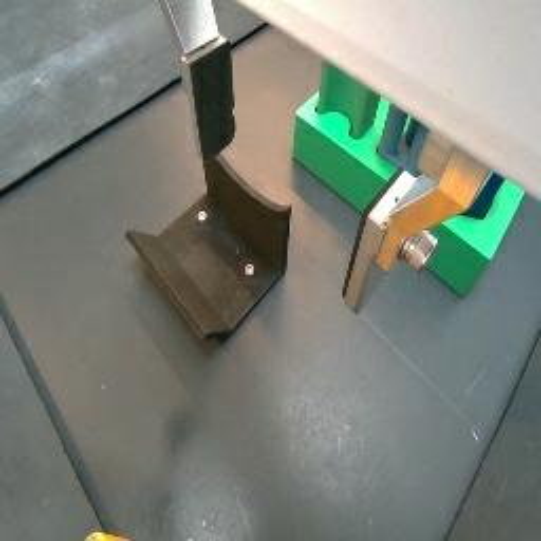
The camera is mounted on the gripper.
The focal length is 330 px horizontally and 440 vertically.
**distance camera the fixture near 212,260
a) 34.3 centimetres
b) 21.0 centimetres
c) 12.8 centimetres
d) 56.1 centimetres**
a

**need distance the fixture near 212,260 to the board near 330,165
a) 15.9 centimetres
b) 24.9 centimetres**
a

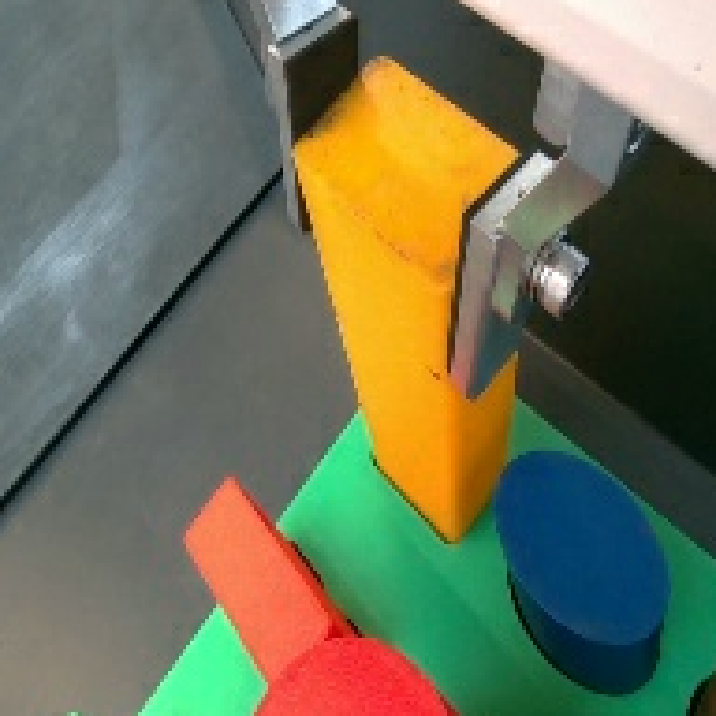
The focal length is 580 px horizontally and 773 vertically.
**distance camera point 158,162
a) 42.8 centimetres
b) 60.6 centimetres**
a

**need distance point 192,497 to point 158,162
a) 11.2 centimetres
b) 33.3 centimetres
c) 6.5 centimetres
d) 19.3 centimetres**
d

